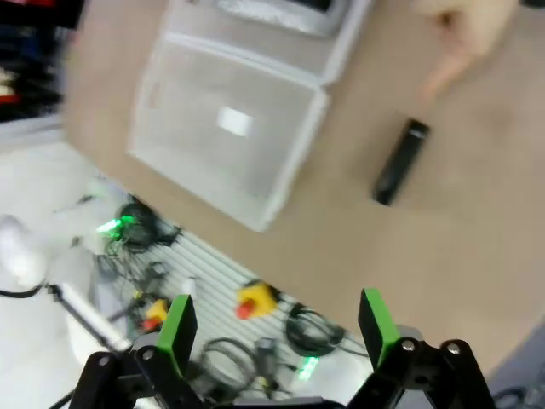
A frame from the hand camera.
[INFO] less depth (pixel (311, 118) vs pixel (212, 98)): Pixel (311, 118).
[INFO] distance from pixel (103, 260) to pixel (199, 156): 69.3 centimetres.
[INFO] nearest to cam (pixel (103, 260)|pixel (243, 273)): Pixel (243, 273).
[INFO] pixel (518, 192) depth beyond pixel (386, 378): 25.1 centimetres.
